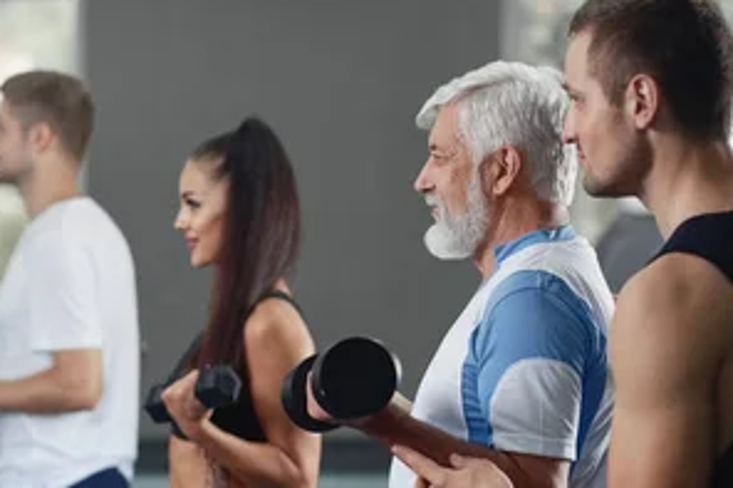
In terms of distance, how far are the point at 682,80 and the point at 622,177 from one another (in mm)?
85

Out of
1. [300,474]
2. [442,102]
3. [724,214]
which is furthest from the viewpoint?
[300,474]

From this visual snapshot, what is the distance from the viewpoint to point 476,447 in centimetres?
158

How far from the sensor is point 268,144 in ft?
8.52

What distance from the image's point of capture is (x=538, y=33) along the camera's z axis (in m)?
8.05

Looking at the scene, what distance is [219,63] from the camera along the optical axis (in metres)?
7.89

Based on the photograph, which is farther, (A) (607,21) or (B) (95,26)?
(B) (95,26)

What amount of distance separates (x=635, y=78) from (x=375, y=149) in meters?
6.42

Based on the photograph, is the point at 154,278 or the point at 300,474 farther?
the point at 154,278

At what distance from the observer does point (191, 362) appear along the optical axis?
2.58 meters

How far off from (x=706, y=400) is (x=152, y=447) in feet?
22.2

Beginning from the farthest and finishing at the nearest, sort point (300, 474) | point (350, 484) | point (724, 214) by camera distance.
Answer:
point (350, 484) > point (300, 474) > point (724, 214)

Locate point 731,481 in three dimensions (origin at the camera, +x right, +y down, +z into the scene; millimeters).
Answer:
(262, 171, 1406)

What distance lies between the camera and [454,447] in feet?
5.14

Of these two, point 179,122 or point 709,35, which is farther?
point 179,122

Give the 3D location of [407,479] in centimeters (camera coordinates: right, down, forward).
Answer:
(4, 21, 177)

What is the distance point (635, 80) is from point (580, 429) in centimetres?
38

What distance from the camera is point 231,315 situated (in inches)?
99.5

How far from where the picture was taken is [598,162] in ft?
4.87

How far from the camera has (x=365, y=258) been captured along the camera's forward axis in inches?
308

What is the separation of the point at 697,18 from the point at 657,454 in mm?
331

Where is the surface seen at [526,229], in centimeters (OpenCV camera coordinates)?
(15, -1, 180)

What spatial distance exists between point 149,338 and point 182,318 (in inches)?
6.5
